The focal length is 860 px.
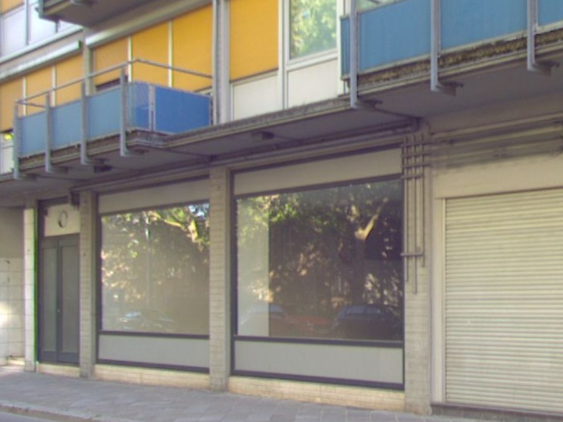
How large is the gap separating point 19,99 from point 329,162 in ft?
31.1

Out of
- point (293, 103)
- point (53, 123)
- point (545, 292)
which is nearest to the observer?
point (545, 292)

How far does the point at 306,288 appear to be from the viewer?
64.9 ft

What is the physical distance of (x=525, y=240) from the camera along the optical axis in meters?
9.38

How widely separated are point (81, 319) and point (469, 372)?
8.87 m

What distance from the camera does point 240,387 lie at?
12909mm

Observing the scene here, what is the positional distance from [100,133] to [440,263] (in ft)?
19.2

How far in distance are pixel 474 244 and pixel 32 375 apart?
11.0 m

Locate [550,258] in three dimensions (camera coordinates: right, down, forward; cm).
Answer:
(296, 49, 913)

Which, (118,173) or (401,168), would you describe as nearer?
(401,168)

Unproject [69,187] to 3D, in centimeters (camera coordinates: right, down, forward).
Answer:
(-396, -40, 1700)

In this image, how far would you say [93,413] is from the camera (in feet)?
39.0

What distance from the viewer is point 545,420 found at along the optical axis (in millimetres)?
8928

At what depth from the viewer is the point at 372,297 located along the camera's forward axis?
21287 millimetres

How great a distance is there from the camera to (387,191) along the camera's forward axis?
12.3 metres

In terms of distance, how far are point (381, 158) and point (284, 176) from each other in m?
1.95

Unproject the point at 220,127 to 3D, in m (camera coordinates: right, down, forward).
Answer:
(-0.79, -1.09, 12.00)

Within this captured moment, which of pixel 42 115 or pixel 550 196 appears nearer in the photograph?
pixel 550 196

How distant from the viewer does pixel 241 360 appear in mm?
12988

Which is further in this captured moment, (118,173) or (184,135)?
(118,173)

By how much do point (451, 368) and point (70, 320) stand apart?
9.19 metres

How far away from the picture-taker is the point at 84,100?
13830 mm

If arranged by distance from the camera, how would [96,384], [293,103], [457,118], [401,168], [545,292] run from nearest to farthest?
[545,292] → [457,118] → [401,168] → [293,103] → [96,384]
